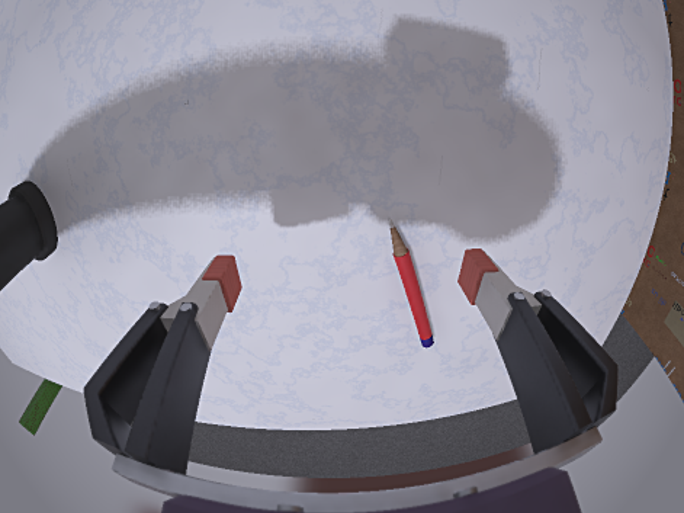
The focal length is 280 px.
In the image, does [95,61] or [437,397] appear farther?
[437,397]

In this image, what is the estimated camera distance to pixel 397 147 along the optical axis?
6.08 inches

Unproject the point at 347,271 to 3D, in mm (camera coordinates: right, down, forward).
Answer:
(4, 10, 200)

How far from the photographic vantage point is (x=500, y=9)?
0.336ft

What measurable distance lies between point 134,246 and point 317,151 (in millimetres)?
172

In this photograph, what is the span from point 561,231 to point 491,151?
3.93 inches

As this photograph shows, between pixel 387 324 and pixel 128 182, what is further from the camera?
pixel 387 324

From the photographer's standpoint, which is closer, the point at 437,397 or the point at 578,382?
the point at 578,382

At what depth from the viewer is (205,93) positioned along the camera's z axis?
0.135 m

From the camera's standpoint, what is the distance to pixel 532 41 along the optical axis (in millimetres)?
110

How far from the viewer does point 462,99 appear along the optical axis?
0.449ft

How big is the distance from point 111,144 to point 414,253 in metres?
0.240

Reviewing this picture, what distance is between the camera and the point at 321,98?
14.0 centimetres

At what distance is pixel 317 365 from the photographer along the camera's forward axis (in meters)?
0.259

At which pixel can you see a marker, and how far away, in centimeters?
[411, 287], 19.3 centimeters

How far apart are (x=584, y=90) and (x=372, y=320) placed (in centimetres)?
24.9

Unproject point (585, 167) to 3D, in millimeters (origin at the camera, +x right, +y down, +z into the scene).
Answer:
(189, -68, 151)

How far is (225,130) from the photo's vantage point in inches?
5.82
